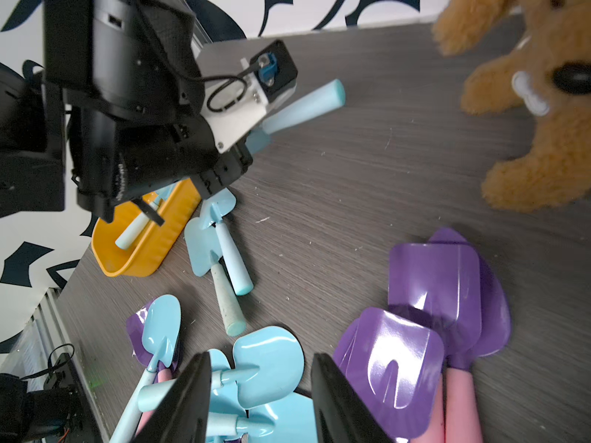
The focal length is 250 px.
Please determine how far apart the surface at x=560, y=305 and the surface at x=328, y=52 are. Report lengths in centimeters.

It comes to 42.1 centimeters.

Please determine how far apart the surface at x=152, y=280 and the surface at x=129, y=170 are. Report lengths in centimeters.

It comes to 32.7 centimeters.

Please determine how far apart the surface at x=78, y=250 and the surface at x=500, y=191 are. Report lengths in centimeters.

It comes to 81.5 centimeters.

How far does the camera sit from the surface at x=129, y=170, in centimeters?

That's 15.2 centimeters.

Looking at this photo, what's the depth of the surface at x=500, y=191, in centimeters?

Around 24.7 centimeters.

